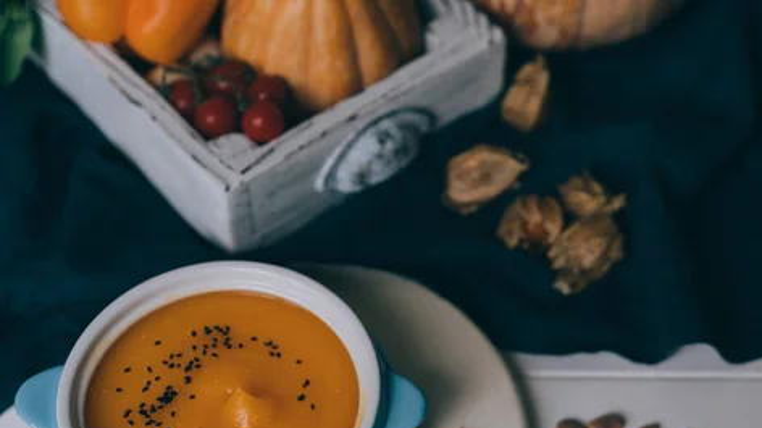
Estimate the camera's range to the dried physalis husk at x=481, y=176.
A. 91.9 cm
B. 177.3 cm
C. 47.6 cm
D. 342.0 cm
A
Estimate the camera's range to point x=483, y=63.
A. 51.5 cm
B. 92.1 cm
B
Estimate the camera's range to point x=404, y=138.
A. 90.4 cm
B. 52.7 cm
A
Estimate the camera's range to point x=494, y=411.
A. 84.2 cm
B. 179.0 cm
A
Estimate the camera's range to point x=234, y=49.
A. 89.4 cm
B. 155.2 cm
A
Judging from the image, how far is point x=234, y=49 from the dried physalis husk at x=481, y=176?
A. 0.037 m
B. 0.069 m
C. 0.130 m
C
